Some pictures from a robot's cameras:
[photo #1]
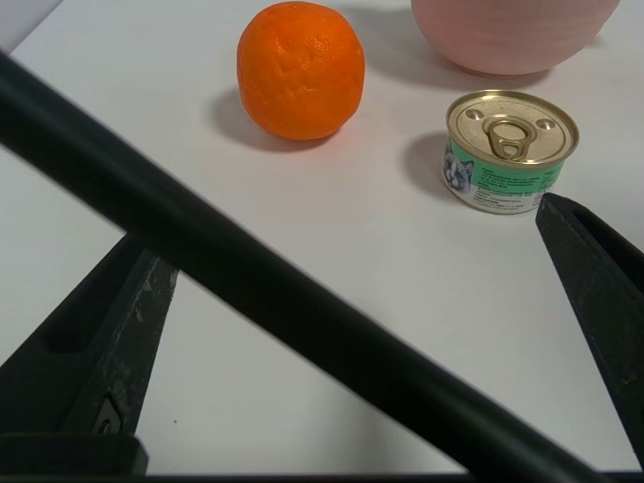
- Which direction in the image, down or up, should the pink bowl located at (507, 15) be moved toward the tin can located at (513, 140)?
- down
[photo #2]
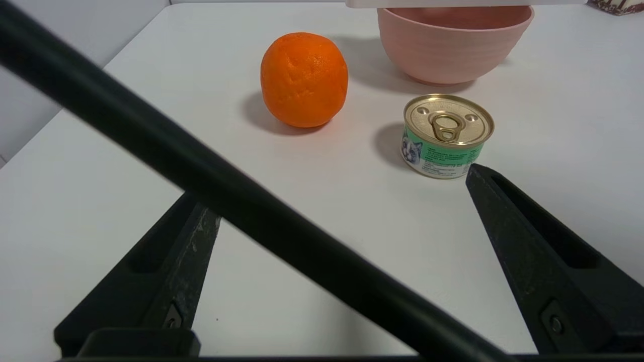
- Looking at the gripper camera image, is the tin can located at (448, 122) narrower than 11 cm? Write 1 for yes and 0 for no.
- 1
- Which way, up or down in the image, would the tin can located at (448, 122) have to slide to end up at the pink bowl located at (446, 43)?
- up
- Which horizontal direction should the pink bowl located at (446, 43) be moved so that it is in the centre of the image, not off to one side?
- left
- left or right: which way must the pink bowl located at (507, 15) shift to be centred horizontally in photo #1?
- left
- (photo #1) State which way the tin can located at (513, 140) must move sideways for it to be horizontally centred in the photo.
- left
